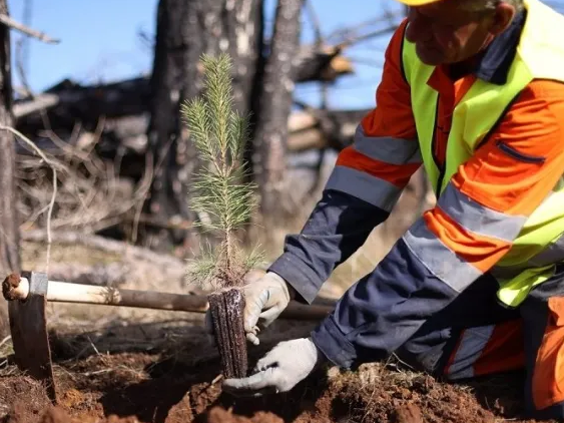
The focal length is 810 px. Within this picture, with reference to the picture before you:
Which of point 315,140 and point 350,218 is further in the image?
point 315,140

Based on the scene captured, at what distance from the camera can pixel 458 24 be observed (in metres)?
2.43

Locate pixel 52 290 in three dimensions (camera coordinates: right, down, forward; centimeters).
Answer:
(-84, 29, 299)

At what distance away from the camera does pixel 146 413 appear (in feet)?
10.1

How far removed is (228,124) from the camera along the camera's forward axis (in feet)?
9.44

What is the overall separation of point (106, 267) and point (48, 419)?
2.63m

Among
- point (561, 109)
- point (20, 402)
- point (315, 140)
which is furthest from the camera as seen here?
point (315, 140)

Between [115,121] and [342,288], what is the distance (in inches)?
107

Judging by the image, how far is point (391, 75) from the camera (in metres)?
2.98

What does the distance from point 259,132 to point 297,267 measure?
11.3ft

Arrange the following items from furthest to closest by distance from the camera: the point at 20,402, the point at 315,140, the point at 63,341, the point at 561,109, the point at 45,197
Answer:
1. the point at 315,140
2. the point at 45,197
3. the point at 63,341
4. the point at 20,402
5. the point at 561,109

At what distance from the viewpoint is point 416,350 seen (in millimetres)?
2967

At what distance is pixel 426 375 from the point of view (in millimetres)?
2962

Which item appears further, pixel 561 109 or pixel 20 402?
pixel 20 402

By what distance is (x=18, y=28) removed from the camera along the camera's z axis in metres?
3.70

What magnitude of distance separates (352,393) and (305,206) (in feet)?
16.2

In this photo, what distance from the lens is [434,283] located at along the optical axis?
2.49 metres

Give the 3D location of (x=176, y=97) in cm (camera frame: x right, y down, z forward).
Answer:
(-71, -77, 553)

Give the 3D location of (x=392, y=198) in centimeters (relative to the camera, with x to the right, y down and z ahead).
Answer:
(41, -5, 301)

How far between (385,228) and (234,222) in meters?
5.77

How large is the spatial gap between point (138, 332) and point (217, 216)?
1246 millimetres

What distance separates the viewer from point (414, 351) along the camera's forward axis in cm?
297

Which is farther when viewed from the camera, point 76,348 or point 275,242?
point 275,242
